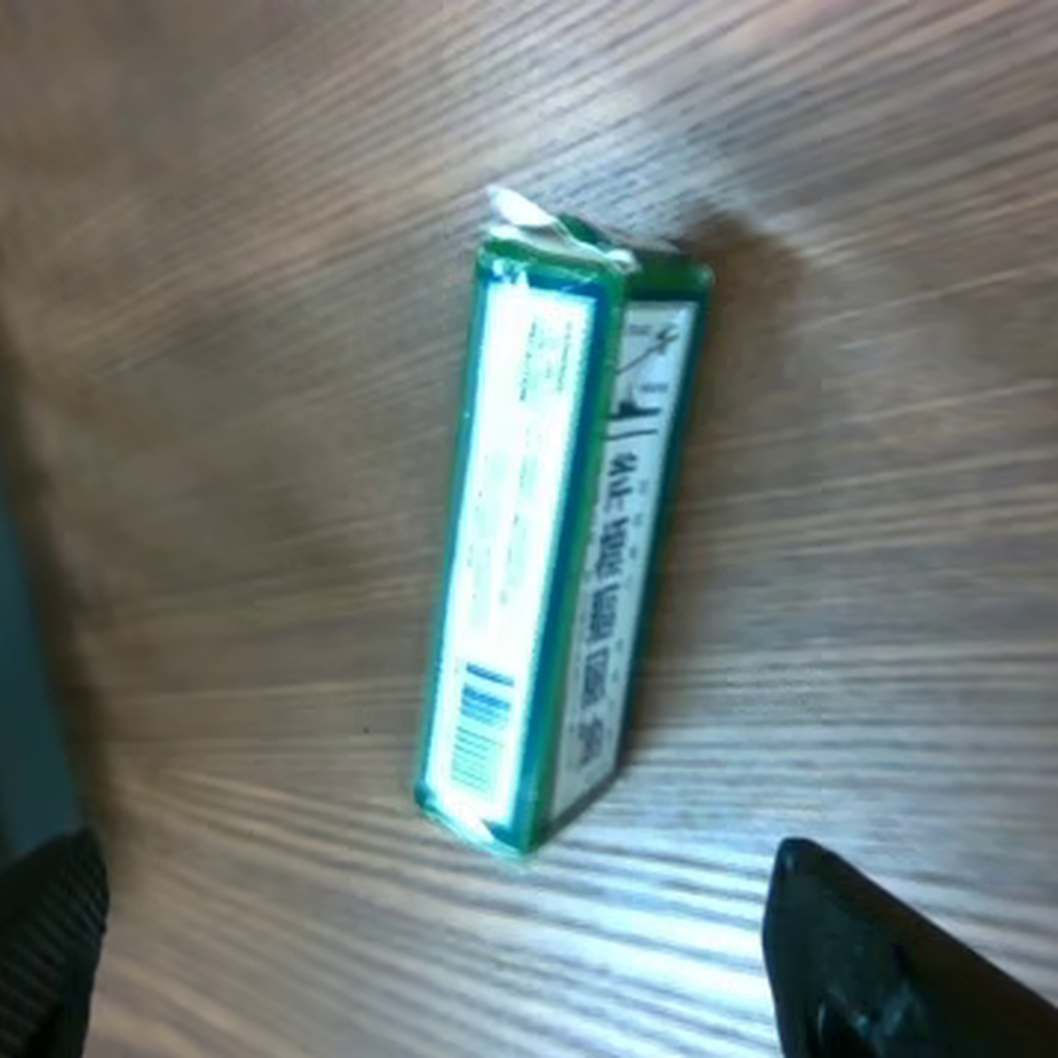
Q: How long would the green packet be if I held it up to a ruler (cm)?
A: Roughly 9.8 cm
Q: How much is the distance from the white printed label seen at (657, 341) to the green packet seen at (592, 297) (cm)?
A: Roughly 1.8 cm
